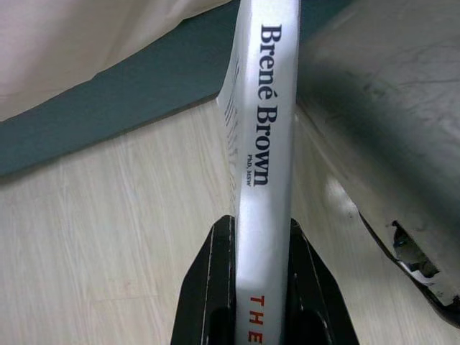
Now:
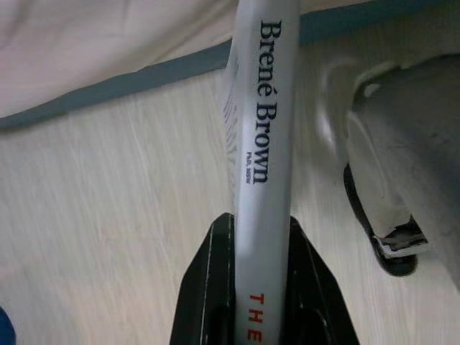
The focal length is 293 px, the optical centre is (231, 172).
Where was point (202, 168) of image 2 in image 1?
[196, 209]
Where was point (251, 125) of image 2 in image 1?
moved
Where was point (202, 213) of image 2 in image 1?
hidden
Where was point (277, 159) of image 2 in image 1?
moved
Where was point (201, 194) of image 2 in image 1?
[196, 239]
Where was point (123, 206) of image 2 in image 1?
[111, 260]
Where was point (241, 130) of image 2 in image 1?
moved
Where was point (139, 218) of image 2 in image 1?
[127, 273]
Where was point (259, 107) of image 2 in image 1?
moved
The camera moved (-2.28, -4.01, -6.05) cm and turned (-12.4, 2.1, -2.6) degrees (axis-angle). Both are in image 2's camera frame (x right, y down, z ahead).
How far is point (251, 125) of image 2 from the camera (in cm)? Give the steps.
Match in image 1: it moved, so can't triangulate
Estimated depth ≈ 6.6 cm
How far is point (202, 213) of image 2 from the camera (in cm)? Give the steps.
Match in image 1: hidden, so can't triangulate
Estimated depth ≈ 57.4 cm
